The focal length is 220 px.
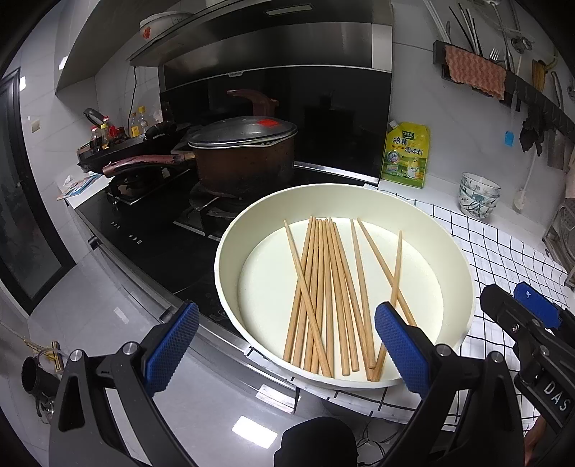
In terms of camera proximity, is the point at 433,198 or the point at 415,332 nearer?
the point at 415,332

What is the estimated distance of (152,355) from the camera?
0.063m

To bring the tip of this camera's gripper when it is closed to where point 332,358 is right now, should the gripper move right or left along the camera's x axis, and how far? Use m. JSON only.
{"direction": "right", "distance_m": 0.042}

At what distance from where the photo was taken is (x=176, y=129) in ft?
1.410

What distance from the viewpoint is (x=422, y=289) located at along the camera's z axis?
0.241 meters

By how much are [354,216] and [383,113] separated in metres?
0.301

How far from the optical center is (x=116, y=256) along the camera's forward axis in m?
0.329

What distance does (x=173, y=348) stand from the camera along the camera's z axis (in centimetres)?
7.6

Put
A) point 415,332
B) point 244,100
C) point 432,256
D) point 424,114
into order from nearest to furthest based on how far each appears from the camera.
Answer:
point 415,332, point 432,256, point 424,114, point 244,100

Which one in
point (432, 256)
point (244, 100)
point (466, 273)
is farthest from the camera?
point (244, 100)

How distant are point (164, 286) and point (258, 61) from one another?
61.4 cm

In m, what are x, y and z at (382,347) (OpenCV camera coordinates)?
(0.095, 0.107, 0.187)

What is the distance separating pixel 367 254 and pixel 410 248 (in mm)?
77

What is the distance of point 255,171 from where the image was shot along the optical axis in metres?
0.319

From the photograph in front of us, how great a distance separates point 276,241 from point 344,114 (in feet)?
1.289

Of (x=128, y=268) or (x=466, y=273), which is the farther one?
(x=128, y=268)

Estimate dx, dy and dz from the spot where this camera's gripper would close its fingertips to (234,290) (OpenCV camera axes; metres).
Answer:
(-0.058, 0.021, 0.105)

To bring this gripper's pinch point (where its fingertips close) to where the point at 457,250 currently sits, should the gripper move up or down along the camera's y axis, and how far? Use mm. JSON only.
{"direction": "up", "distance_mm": 22}

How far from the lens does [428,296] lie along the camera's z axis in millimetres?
231

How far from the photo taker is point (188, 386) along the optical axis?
777 mm

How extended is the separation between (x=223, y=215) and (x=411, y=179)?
0.495 m

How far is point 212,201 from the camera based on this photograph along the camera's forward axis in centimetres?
33.9

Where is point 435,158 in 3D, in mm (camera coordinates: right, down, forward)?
(414, -230, 482)

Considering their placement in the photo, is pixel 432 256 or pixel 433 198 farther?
pixel 433 198

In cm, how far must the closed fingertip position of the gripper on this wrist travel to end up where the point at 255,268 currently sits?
14.9

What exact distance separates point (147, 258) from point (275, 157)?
273 mm

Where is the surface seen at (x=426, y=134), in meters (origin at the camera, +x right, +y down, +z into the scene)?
(0.375, -0.288, 0.457)
